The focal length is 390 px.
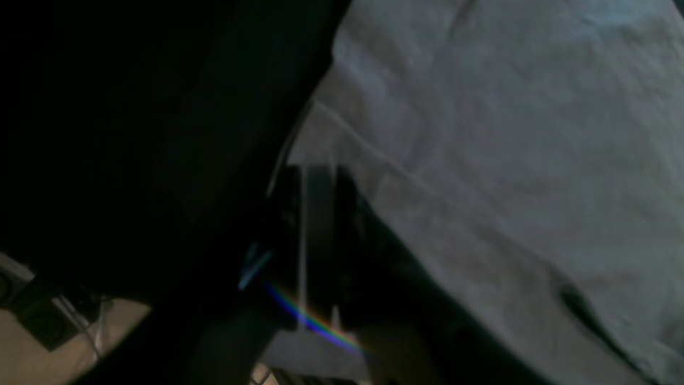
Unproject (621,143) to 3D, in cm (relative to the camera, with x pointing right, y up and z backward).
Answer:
(21.6, 3.8, -31.9)

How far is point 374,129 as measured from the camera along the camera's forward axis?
0.673 ft

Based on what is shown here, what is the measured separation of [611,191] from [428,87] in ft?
0.633

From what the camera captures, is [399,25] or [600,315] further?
[600,315]

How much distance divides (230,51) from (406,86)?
0.094 m

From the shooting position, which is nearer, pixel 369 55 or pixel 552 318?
pixel 369 55

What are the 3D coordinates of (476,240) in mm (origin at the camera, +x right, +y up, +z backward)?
(81, -30, -242)

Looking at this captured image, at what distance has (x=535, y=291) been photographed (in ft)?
0.889

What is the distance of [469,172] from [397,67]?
7.6 centimetres

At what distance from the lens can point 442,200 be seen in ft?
0.750

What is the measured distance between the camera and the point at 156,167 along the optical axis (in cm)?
15.8

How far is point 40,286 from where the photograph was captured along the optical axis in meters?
0.141

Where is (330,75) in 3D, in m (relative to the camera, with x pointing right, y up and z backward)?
(-0.006, 0.057, -0.193)

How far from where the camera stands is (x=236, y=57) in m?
0.173

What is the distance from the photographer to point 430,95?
0.222 meters

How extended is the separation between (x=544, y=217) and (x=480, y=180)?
66 millimetres

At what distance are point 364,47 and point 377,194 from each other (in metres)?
0.074

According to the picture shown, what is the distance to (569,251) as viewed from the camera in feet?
0.951

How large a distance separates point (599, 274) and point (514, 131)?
0.146 metres

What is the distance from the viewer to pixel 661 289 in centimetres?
36.0
